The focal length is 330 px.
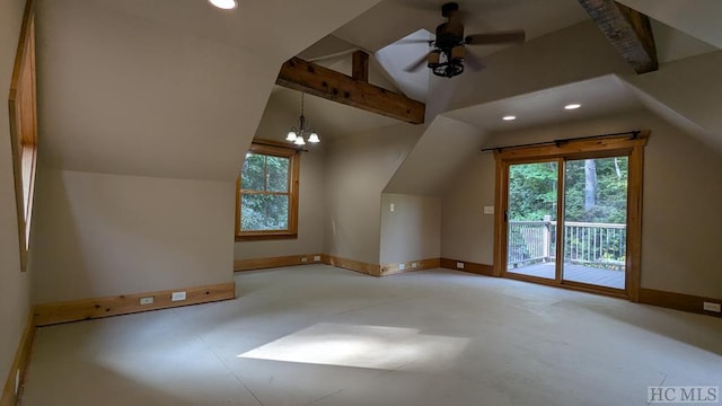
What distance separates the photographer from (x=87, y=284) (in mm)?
3188

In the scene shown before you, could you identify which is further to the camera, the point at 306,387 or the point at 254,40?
the point at 254,40

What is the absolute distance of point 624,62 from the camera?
3.12 meters

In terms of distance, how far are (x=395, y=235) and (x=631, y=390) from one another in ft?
12.6

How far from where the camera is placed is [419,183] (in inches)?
229

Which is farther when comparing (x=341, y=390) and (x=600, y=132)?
(x=600, y=132)

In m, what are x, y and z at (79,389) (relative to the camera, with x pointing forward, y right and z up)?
(1.99, -1.70, -1.13)

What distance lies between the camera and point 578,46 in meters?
3.43

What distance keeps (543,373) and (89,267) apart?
406cm

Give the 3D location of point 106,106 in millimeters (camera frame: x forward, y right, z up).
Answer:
(2668, -2060, 781)

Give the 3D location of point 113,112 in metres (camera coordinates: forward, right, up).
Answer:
(2.73, -2.05, 0.75)

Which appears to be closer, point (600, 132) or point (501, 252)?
point (600, 132)

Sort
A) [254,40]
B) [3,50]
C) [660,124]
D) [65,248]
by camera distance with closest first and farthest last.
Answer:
[3,50] < [254,40] < [65,248] < [660,124]

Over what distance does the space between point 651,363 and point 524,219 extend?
3.34m

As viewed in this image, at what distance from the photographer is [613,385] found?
2.19m

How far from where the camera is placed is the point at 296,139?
16.1 feet

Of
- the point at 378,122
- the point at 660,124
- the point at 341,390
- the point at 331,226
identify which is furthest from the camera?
the point at 331,226

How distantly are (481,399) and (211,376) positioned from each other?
5.64 feet

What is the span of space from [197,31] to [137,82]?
0.69m

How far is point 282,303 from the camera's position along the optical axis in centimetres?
381

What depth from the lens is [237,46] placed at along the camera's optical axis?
259 centimetres

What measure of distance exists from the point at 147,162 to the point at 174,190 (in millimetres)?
428

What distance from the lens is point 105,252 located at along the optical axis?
3.27m
